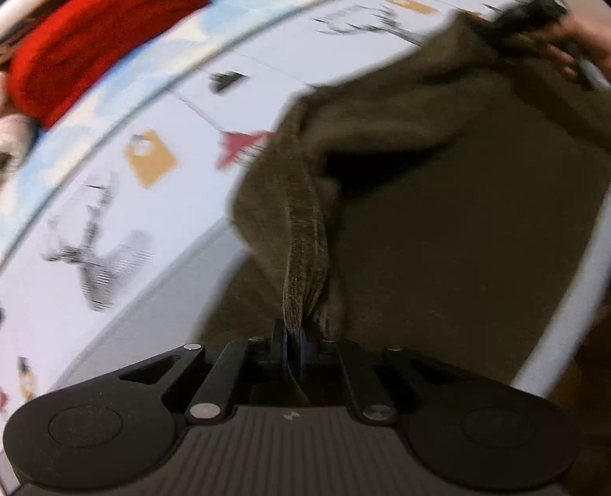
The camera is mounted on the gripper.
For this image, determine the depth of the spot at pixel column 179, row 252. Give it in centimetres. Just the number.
29.8
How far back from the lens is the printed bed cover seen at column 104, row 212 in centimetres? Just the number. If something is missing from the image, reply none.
34.4
